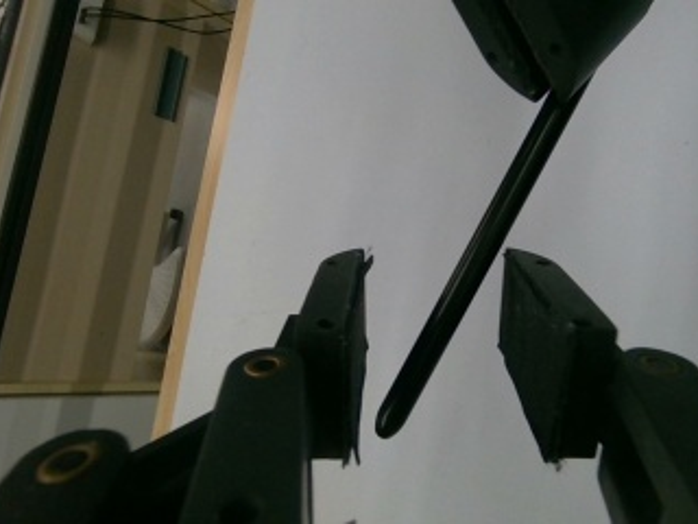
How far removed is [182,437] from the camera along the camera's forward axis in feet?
0.227

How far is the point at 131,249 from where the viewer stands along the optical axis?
1.433 meters

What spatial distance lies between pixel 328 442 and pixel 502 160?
17.0 centimetres

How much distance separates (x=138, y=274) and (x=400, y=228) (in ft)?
4.439

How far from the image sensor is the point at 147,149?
1455 mm

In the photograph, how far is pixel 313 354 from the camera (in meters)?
0.078

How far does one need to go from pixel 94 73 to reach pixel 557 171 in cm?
149.7

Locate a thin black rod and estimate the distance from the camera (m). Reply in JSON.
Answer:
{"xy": [476, 256], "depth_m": 0.090}

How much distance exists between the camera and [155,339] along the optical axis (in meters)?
1.940

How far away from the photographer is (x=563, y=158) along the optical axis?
0.190 metres

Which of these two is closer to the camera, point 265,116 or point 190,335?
point 265,116

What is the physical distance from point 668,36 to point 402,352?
6.95 inches

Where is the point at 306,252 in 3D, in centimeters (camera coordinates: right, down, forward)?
(-2.8, -0.7, 32.4)

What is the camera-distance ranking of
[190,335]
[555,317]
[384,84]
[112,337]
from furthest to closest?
[112,337] > [190,335] > [384,84] > [555,317]

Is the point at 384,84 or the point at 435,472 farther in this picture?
the point at 384,84

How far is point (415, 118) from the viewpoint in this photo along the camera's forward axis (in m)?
0.263

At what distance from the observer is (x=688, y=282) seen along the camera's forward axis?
0.148m

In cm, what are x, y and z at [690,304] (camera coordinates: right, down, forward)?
(11.3, 1.4, 14.7)
